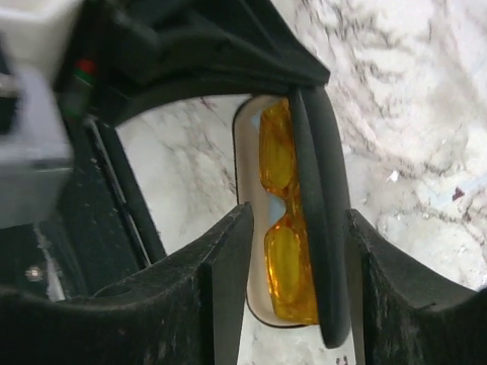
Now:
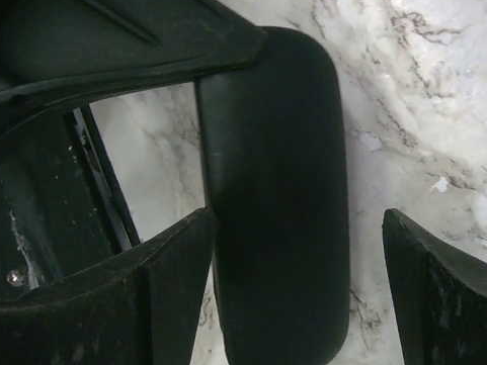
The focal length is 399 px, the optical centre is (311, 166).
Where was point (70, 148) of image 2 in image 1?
[92, 159]
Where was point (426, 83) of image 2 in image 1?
[380, 108]
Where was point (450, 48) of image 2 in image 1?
[394, 85]
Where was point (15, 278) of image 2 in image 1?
[35, 273]
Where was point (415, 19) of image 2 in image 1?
[371, 66]
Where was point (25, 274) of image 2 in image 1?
[45, 269]
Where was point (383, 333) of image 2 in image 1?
hidden
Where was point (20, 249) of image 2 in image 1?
[41, 247]
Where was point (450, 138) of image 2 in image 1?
[398, 144]
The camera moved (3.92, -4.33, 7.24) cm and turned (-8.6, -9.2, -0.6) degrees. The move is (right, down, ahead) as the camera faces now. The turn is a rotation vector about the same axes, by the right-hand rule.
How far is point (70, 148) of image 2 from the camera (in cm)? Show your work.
Same point in image 1: (92, 159)
Lens distortion: small
Without the rotation = (92, 159) rotated by (8.6, 9.2, 0.6) degrees = (167, 99)
Disparity in x = 167 - 70 = 97 px
Pixels from centre = 167 - 311 = -144 px
Depth = (focal length * move right - pixels from centre * move ahead) / disparity = (399 * 3.92 - (-144) * 7.24) / 97 = (1564.08 - (-1042.56)) / 97 = 2606.64 / 97 = 26.9 cm
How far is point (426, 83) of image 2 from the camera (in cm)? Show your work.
Same point in image 1: (380, 108)
Lens distortion: small
Without the rotation = (380, 108) rotated by (8.6, 9.2, 0.6) degrees = (453, 42)
Disparity in y = 42 - 83 = -41 px
Pixels from centre = 42 - 166 = -124 px
Depth = (focal length * move down - pixels from centre * move ahead) / disparity = (399 * (-4.33) - (-124) * 7.24) / (-41) = (-1727.67 - (-897.76)) / (-41) = -829.91 / (-41) = 20.2 cm
